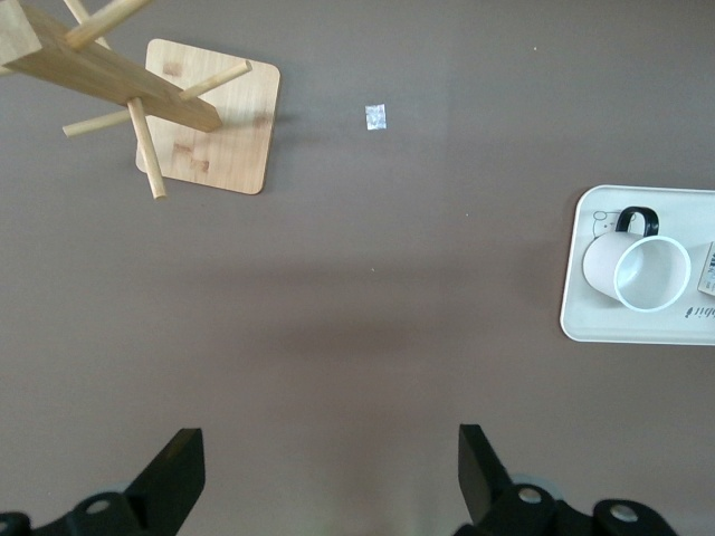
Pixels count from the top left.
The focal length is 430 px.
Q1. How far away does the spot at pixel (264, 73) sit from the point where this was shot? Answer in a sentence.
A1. The estimated depth of the spot at pixel (264, 73) from the camera is 0.528m.

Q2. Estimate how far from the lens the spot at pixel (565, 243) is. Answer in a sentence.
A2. From the viewpoint of this photo, the spot at pixel (565, 243) is 0.592m away.

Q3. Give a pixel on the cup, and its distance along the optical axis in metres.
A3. (638, 268), 0.603m

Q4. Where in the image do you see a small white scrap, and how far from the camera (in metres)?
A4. (375, 116), 0.549m

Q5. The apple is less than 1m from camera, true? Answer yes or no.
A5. I don't see the apple anywhere in the frame.

